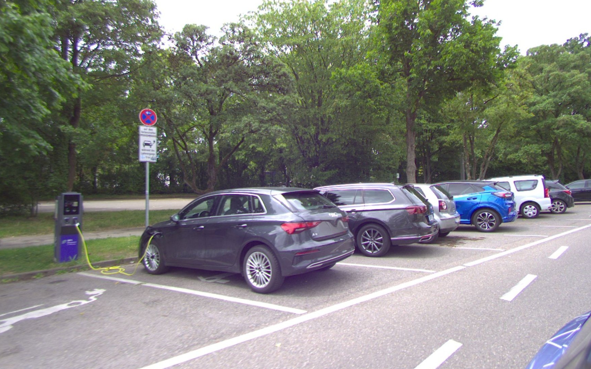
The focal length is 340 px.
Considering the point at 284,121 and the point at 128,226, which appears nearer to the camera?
the point at 128,226

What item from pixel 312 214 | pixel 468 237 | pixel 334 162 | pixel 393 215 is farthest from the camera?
pixel 334 162

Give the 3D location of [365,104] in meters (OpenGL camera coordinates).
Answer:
(3.27, 3.63, -15.81)

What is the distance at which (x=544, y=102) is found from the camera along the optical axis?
2513 cm

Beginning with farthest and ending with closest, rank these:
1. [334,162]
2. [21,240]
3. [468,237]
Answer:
[334,162] > [21,240] > [468,237]

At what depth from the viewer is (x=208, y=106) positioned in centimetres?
1628

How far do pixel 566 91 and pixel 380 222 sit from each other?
87.1ft

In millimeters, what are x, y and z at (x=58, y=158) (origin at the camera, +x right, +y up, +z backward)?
(-9539, 998, -13286)

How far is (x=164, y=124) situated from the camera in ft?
43.9

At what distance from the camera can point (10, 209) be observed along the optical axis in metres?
13.4

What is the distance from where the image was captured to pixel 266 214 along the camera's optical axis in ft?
15.1

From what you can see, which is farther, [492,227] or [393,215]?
[492,227]

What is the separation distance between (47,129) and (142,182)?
20.6 meters

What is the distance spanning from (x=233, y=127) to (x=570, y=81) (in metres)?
25.4

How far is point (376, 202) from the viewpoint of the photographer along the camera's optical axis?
6.89m

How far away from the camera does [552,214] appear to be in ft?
44.9

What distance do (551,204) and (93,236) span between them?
59.6 ft

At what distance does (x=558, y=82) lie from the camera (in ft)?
87.4

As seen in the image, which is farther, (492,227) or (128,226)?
(128,226)

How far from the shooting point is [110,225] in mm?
12495

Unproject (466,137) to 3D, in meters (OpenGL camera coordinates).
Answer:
(10.99, 2.90, -21.93)

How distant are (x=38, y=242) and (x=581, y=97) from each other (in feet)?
109

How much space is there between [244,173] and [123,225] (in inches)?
982
